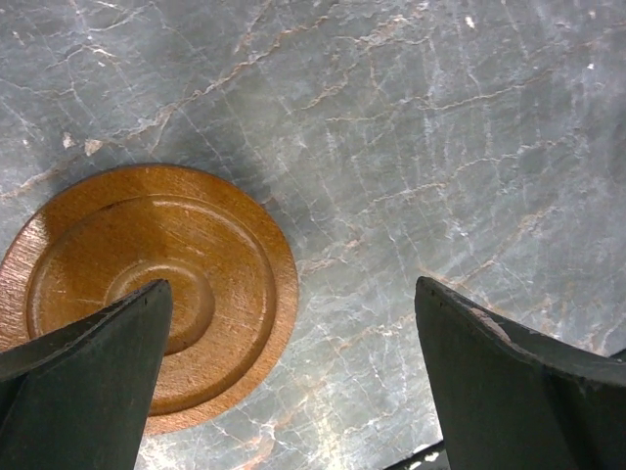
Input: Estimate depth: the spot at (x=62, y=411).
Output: approx. 7.8 centimeters
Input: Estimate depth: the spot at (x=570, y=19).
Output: approx. 20.4 centimeters
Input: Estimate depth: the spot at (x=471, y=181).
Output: approx. 20.9 centimeters
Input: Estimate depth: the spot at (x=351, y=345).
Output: approx. 20.9 centimeters
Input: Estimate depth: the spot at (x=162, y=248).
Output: approx. 15.5 centimeters
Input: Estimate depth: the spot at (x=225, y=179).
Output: approx. 16.3 centimeters
